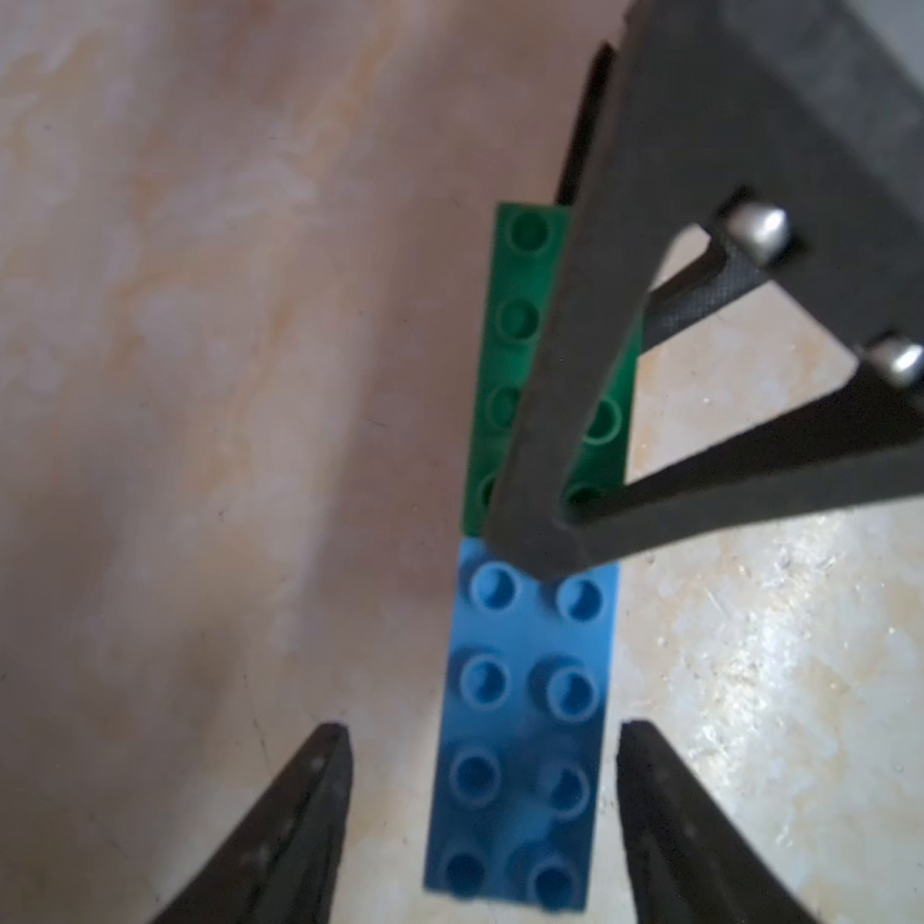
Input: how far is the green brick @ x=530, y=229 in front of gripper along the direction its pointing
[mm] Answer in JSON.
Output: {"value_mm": 48}
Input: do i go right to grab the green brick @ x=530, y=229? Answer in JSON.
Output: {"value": true}
